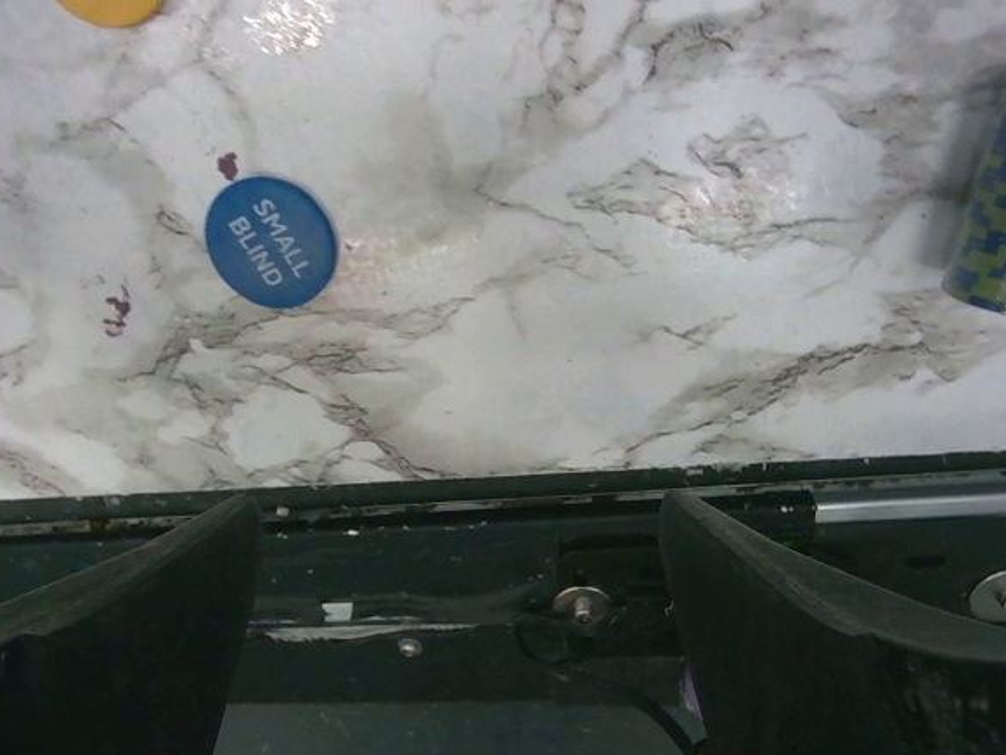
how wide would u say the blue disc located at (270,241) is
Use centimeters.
4.8 cm
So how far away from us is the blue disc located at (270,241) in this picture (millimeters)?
248 mm
